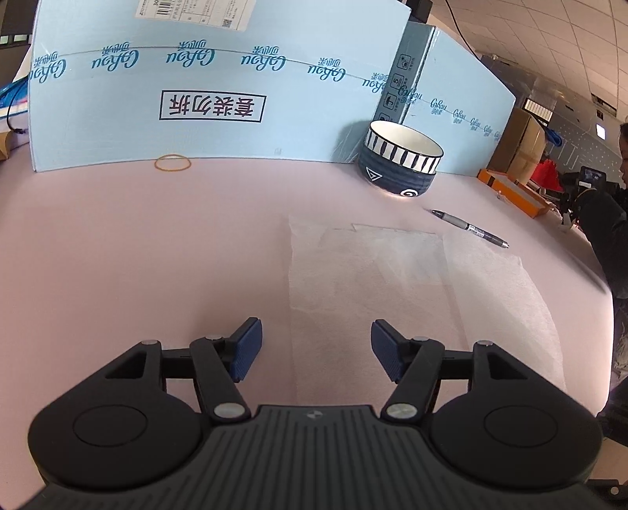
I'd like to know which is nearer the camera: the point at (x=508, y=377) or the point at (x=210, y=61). the point at (x=508, y=377)
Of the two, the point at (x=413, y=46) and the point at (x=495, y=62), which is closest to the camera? the point at (x=413, y=46)
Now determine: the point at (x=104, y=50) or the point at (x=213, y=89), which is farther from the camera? the point at (x=213, y=89)
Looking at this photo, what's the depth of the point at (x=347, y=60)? approximately 32.8 cm
